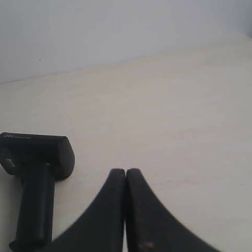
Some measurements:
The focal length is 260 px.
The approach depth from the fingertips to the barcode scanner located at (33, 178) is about 7.0 in.
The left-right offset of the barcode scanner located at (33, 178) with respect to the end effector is 4.4 in left.
